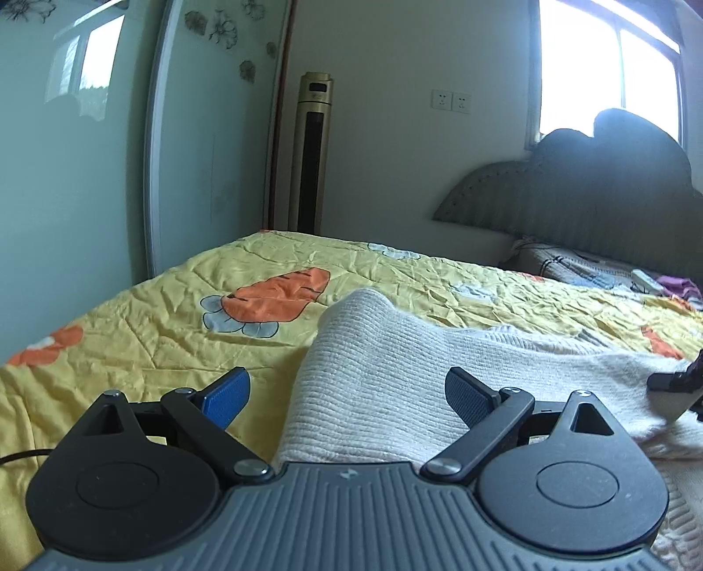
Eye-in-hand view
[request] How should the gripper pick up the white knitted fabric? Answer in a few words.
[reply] Pinch a raised fold gently
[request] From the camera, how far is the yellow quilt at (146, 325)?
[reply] ~28.0 cm
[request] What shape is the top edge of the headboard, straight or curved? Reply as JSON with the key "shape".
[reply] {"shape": "curved"}
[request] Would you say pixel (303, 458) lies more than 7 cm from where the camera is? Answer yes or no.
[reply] yes
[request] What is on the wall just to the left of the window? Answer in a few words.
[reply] Two wall sockets
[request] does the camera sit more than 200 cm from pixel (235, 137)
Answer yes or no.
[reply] no
